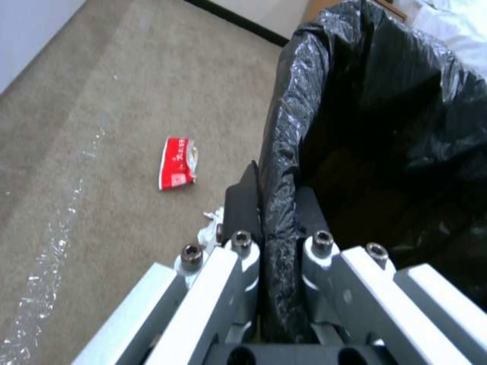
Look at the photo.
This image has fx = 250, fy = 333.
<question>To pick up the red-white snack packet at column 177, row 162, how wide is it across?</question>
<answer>approximately 9.5 cm</answer>
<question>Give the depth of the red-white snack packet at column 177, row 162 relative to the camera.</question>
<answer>approximately 68.2 cm</answer>
